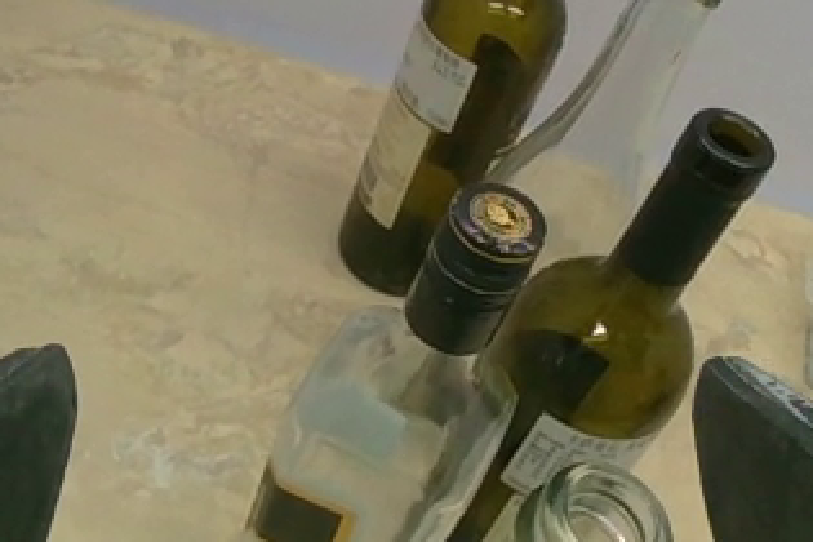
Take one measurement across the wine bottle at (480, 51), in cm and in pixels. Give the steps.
Physical size: about 7.0 cm
Edge pixels: (413, 26), (544, 75)
Size in the image = sqrt((544 - 413)^2 + (75 - 26)^2) = 140 px
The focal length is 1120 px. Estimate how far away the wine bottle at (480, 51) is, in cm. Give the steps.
Distance = focal length * physical size / size in the image = 1120 * 7.0 / 140 = 56.0 cm
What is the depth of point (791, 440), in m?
0.110
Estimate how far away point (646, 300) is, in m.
0.391
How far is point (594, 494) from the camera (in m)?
0.233
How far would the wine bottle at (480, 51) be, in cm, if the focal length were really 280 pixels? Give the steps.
Distance = focal length * physical size / size in the image = 280 * 7.0 / 140 = 14.0 cm
